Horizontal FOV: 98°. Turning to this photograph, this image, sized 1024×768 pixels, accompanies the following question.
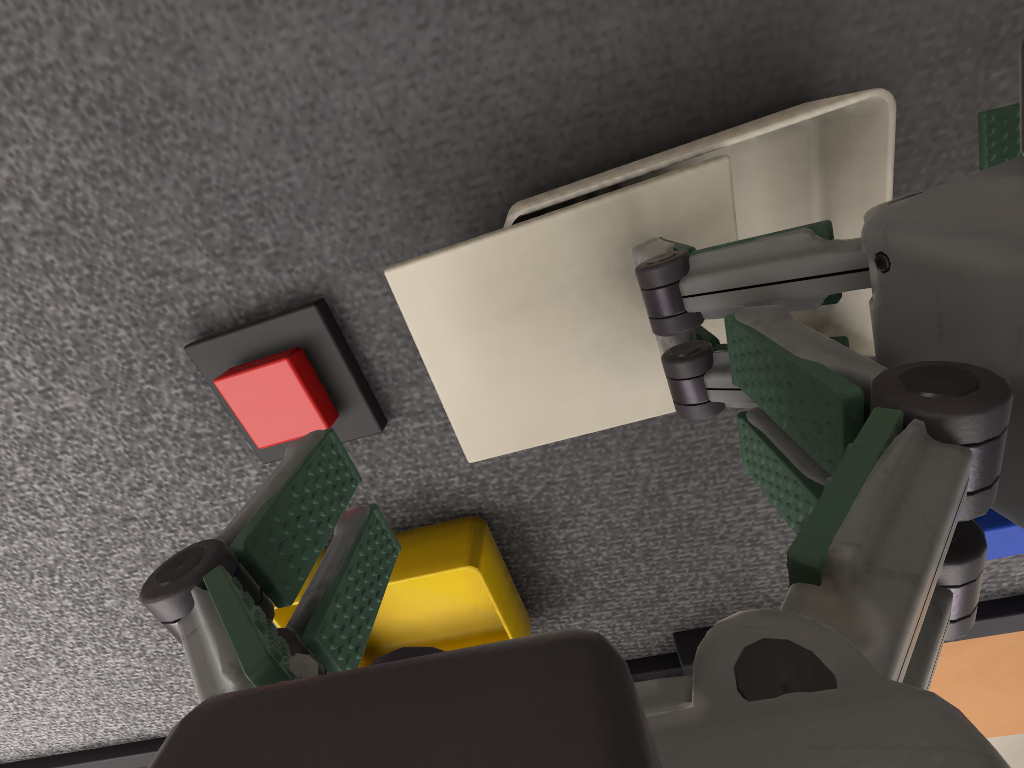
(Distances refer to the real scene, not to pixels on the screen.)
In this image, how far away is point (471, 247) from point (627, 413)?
0.111 m

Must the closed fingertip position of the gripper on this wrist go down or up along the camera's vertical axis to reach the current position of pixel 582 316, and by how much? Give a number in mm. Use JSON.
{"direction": "up", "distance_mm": 50}

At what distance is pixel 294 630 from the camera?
110 mm

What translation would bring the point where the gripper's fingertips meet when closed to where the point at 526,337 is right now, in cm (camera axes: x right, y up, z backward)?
(-0.2, 4.1, -7.6)

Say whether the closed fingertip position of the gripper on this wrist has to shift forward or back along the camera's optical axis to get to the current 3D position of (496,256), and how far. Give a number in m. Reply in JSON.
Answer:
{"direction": "forward", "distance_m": 0.060}

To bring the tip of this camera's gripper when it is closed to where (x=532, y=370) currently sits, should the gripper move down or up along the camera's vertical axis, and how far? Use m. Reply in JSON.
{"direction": "up", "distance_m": 0.025}

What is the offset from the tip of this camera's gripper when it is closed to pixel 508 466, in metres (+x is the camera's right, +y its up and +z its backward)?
(-0.011, -0.039, -0.181)

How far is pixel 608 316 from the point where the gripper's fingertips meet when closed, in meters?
0.093

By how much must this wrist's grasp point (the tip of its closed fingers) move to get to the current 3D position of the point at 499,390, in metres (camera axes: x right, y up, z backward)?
(-0.015, 0.016, -0.089)

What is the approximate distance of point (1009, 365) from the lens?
0.067 m

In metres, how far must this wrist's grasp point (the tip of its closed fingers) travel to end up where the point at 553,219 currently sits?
0.102

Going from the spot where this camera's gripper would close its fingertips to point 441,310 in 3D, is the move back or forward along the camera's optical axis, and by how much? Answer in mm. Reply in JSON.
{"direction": "forward", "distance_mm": 71}

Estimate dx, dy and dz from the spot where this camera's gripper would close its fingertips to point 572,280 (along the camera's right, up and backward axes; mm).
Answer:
(18, 65, -63)

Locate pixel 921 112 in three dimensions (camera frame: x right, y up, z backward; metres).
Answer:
(0.196, 0.130, -0.215)

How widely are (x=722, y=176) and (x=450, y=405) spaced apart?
15.6 centimetres

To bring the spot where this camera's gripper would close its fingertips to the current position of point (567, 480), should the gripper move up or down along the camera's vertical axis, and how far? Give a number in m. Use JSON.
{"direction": "down", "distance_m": 0.050}

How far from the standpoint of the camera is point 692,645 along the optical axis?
0.374 metres

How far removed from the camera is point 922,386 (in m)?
0.068

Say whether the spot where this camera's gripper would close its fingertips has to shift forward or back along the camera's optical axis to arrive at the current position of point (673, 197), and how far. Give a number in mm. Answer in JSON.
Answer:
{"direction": "forward", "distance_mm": 47}
